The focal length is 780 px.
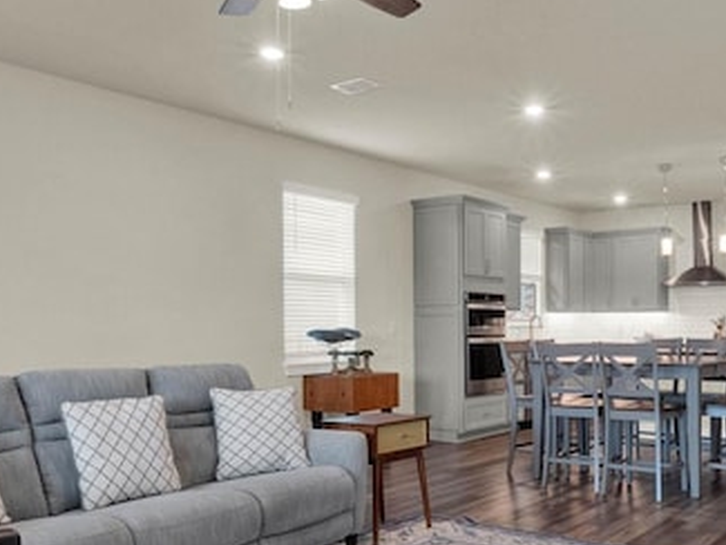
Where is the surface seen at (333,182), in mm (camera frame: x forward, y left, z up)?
(6978, 226, 780)

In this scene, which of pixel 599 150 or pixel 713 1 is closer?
pixel 713 1

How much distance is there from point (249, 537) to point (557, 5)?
110 inches

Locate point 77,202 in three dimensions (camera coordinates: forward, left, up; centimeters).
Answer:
(522, 176, 43)

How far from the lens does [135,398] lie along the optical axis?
12.0ft

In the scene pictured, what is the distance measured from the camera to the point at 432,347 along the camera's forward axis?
7.59 m

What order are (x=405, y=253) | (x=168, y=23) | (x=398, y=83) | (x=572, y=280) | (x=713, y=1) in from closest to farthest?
(x=713, y=1), (x=168, y=23), (x=398, y=83), (x=405, y=253), (x=572, y=280)

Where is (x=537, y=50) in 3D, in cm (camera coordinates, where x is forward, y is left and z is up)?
(436, -98, 124)

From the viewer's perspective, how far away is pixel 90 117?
5.34 meters

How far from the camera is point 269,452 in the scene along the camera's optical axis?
12.4 ft

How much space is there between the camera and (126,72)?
506cm

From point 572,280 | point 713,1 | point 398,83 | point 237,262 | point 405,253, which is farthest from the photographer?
point 572,280

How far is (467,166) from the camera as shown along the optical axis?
301 inches

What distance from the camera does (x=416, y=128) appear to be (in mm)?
6218

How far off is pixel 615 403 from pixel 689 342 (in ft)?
3.41

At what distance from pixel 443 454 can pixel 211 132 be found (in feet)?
10.8

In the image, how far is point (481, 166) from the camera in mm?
7633

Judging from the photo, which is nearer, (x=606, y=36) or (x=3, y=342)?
(x=606, y=36)

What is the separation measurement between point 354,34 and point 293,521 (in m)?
2.51

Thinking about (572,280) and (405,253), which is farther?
(572,280)

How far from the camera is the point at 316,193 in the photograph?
6.81 metres

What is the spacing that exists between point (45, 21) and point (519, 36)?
2.42m

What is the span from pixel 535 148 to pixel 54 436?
4698mm
